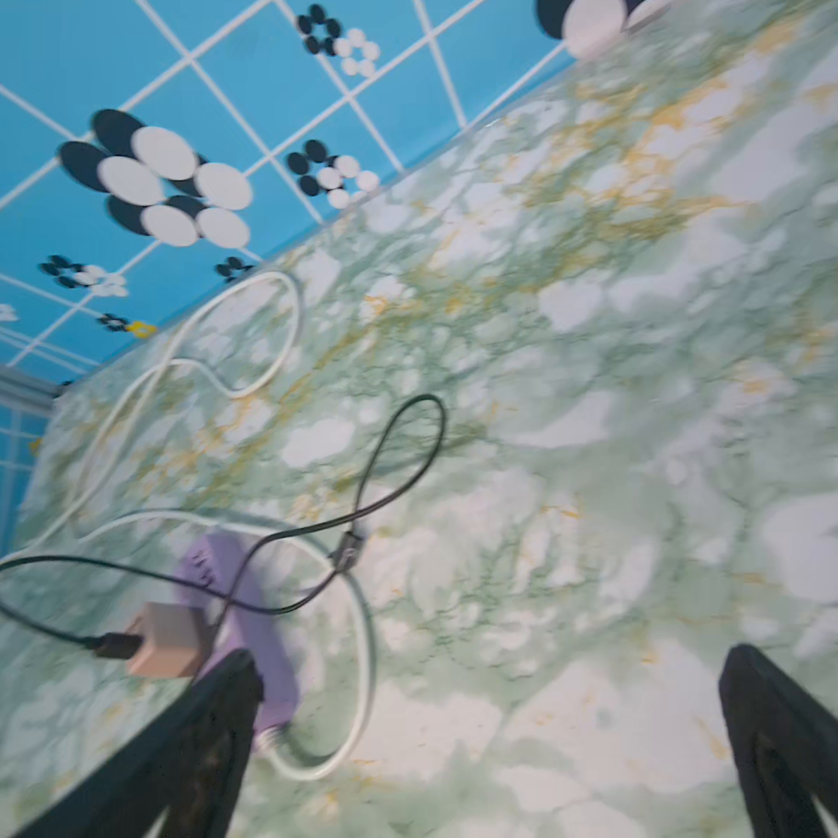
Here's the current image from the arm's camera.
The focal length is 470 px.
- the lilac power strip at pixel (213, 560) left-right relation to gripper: left
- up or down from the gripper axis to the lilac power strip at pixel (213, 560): down
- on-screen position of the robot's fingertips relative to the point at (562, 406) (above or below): below
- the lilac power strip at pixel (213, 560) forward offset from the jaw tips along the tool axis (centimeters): 22.4
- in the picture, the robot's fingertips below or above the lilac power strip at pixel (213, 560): below
